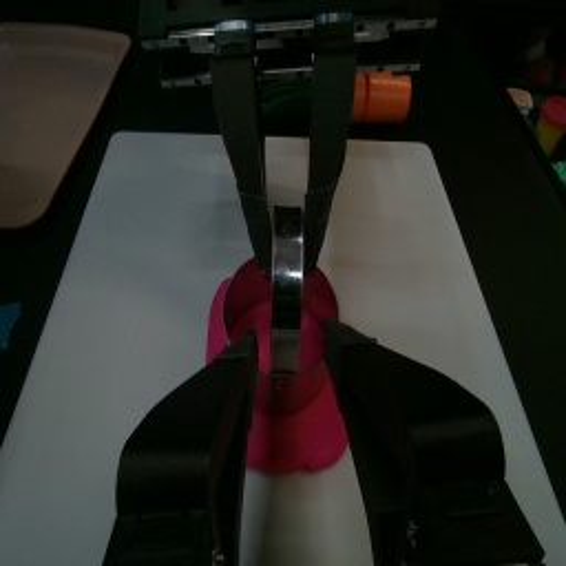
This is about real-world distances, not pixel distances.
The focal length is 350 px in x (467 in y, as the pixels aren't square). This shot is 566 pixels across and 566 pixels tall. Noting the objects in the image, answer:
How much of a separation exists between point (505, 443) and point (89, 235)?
26.8 centimetres

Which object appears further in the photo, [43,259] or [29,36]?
[29,36]

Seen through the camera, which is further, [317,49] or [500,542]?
[317,49]

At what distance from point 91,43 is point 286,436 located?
1.215 ft

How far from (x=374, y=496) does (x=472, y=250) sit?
0.615 ft

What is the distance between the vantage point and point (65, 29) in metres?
0.36

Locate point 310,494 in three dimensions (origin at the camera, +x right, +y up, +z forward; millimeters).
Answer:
(13, -74, 162)

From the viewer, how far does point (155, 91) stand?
32.4 centimetres

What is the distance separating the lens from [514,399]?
0.623ft

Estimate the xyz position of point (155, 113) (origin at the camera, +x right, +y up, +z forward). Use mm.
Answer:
(-114, 114, 307)

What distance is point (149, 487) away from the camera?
7.0cm

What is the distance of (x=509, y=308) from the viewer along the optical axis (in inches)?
8.70

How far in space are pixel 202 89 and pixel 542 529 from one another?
34.5 cm

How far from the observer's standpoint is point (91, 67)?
0.34 metres

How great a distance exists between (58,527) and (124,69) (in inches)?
12.22

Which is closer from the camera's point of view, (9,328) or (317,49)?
(317,49)

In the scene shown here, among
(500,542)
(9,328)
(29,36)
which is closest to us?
(500,542)

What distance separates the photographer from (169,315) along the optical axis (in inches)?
8.12

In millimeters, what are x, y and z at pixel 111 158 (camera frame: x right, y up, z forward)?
(-136, 75, 273)

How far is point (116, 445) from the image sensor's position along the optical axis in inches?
6.65

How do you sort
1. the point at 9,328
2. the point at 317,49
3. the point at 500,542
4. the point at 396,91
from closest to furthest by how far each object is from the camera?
the point at 500,542
the point at 317,49
the point at 9,328
the point at 396,91

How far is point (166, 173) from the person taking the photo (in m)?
0.27

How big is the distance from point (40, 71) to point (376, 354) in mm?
386
